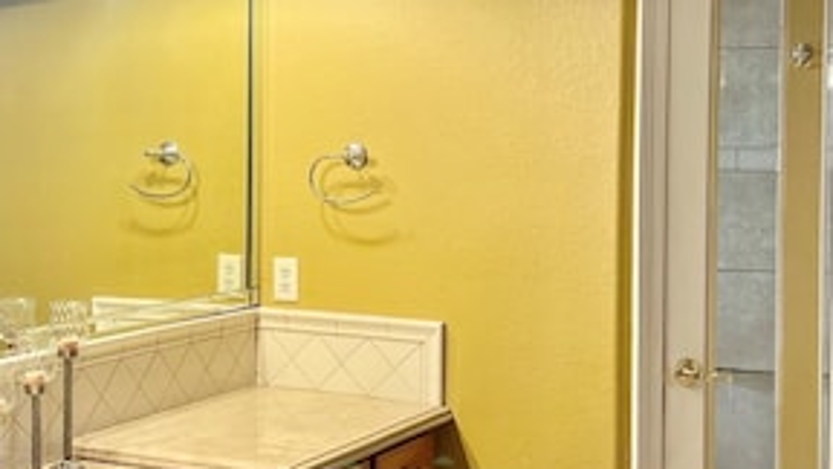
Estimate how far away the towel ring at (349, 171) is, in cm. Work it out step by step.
Opposite edges: (309, 192), (375, 162)
Physical size ≈ 19.1 cm
Size in the image = √((375 − 309)² + (192 − 162)²) = 72 px
Focal length ≈ 1330 px
Depth = focal length × physical size ÷ size in the image = 1330 × 19.1 ÷ 72 = 352.8 cm
